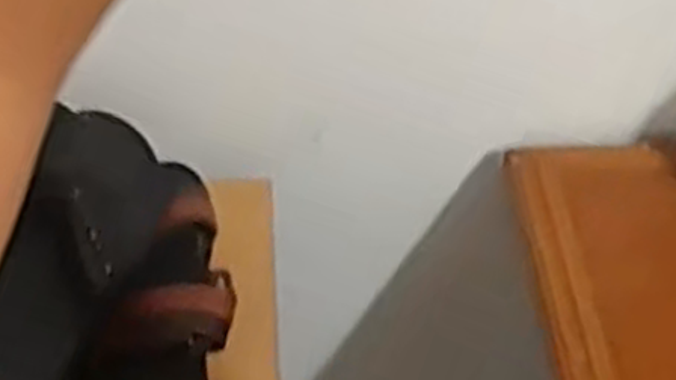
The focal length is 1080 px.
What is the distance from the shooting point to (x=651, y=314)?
0.872 metres

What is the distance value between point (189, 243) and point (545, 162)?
12.82 inches

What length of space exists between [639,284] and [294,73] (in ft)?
1.068

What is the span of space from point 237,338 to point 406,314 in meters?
0.620

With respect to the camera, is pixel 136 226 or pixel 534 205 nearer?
pixel 136 226

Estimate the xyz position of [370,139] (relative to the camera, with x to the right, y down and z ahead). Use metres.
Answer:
(0.028, -0.044, 0.959)

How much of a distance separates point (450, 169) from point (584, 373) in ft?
0.855

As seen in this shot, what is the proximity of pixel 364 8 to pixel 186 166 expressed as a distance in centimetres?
20.0

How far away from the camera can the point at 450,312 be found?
1398 mm

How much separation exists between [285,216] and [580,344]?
0.284m

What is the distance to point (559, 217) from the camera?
0.936 m

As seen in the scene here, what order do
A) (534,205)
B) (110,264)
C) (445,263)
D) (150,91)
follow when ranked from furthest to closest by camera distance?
1. (445,263)
2. (534,205)
3. (150,91)
4. (110,264)

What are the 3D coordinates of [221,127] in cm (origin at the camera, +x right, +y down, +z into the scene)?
(-9.7, -5.2, 89.5)

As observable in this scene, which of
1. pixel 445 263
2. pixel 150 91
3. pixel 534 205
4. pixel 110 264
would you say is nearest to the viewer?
pixel 110 264

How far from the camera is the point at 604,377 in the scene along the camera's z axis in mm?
825

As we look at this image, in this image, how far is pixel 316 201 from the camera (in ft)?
3.212

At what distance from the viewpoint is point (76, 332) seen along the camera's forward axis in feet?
2.446

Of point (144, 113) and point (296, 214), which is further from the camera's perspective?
point (296, 214)

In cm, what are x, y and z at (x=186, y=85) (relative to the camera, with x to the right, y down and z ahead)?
(-12.1, -8.3, 85.9)

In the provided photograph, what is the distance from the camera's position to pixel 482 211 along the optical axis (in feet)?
4.504

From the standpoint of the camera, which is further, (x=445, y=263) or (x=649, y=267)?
(x=445, y=263)

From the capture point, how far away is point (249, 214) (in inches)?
35.91

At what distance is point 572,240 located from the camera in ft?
3.017
